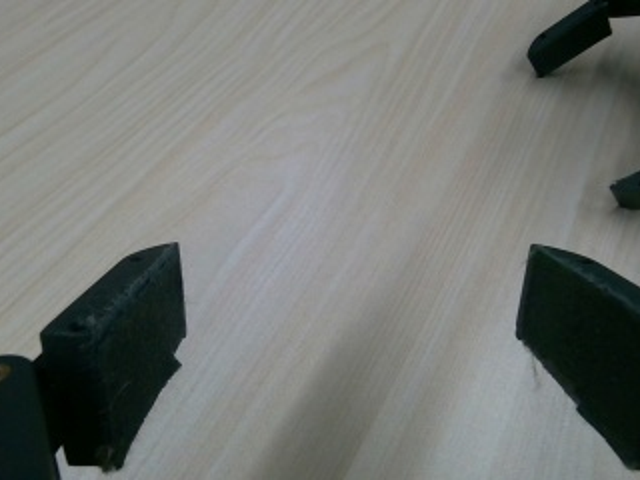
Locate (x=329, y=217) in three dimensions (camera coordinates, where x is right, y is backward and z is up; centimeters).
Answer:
(0.4, -19.5, 1.0)

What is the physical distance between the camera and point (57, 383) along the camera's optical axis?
0.063m

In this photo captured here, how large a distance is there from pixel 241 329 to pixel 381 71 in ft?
0.560

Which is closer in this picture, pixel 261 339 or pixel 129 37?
pixel 261 339

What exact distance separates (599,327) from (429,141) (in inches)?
6.45

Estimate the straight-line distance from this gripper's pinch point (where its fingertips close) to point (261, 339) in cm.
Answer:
6.8

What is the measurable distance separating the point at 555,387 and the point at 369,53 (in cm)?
20.2

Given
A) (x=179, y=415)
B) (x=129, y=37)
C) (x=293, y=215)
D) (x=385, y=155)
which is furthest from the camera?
(x=129, y=37)

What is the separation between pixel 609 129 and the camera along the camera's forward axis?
23.5 centimetres

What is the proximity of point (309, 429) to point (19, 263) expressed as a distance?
13.6 cm

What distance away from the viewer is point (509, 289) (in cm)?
18.1

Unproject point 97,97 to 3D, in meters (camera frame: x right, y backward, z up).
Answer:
(-0.120, -0.228, 0.077)

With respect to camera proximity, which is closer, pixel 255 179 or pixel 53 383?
pixel 53 383

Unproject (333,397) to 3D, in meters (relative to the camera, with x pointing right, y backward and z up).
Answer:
(0.005, -0.155, -0.056)

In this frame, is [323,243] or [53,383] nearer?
[53,383]

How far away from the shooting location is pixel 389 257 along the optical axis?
0.186 m

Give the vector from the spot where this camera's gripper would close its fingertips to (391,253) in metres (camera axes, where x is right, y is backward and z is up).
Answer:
(0.022, -0.074, 0.001)

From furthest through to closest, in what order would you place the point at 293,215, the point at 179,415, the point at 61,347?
the point at 293,215 > the point at 179,415 > the point at 61,347

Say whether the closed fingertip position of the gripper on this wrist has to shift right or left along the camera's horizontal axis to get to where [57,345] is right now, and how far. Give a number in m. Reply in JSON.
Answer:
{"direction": "left", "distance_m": 0.046}

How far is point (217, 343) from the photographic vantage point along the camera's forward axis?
16.3cm

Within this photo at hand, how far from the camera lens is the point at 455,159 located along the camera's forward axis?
8.58 inches

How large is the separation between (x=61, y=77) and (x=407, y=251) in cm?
21.0

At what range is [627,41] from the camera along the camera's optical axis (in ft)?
0.908

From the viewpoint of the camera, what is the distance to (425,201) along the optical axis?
0.203m

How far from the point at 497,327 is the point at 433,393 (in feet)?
0.127

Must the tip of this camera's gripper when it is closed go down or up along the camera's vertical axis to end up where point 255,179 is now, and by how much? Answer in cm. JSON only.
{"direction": "up", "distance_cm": 3.5}

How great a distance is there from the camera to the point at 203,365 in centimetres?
15.8
